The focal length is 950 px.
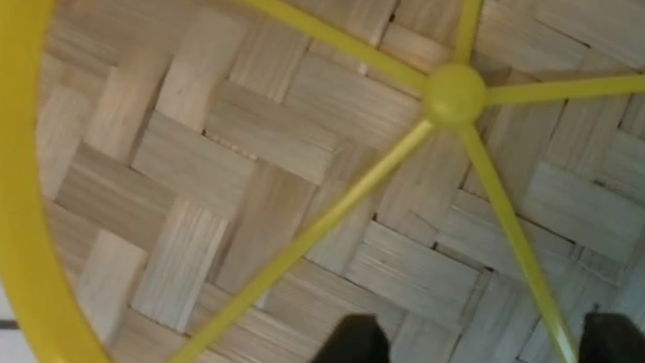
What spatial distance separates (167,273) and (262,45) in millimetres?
55

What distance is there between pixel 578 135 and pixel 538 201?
1.7 centimetres

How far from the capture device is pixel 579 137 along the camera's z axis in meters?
0.207

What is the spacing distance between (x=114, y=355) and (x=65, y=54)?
69 mm

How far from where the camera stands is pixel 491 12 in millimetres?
210

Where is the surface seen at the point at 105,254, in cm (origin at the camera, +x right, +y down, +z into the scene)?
(-4.8, 1.6, 22.6)

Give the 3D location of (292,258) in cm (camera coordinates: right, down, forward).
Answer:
(-0.6, 1.7, 21.3)

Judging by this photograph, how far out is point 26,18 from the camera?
23.3 cm

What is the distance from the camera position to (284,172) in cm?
21.4

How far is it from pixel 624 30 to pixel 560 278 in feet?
0.192

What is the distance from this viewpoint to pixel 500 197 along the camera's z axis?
20.6 centimetres

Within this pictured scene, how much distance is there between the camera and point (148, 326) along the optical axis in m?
0.222

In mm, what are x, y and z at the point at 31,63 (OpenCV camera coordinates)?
(-66, -27, 233)

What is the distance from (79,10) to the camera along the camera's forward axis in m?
0.231

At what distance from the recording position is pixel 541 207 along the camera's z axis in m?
0.207

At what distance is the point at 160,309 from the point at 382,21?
0.265ft

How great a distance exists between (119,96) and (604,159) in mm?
111

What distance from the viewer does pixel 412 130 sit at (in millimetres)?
208
